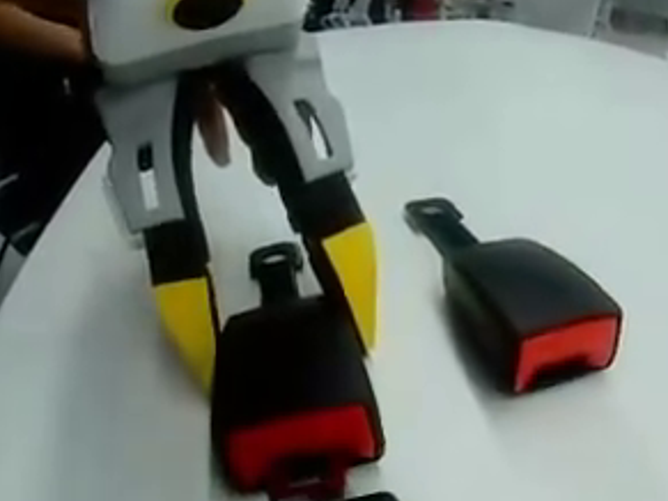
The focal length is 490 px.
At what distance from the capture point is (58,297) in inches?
11.25

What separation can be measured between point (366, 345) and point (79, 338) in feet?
0.53

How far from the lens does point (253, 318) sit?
188 mm

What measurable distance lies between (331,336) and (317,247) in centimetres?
3.9

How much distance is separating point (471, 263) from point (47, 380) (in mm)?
214

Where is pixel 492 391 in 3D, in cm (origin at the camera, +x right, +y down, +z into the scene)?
(6.2, 5.3, 17.5)

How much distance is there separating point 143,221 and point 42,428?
0.356 ft

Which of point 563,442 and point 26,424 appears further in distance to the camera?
point 26,424

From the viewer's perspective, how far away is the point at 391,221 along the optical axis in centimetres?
29.8

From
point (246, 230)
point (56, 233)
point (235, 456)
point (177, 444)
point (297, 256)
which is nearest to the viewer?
point (235, 456)

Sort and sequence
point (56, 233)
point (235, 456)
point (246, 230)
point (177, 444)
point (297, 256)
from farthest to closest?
point (56, 233) > point (246, 230) > point (297, 256) > point (177, 444) > point (235, 456)

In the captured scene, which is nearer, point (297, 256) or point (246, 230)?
point (297, 256)

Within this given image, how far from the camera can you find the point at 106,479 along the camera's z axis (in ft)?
0.51

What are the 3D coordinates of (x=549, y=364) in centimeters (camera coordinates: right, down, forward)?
(7.8, 3.8, 15.9)

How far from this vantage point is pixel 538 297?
16.8 cm

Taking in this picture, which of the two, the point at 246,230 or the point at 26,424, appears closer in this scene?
the point at 26,424

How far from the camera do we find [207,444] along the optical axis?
6.60 inches

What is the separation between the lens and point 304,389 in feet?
0.48

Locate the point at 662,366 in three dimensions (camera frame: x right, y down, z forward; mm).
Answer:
(146, 42, 175)

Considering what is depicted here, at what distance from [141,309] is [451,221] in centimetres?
17.8

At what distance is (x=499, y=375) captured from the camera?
168 mm

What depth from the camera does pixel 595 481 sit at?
13.4cm

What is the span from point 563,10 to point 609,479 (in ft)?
4.43
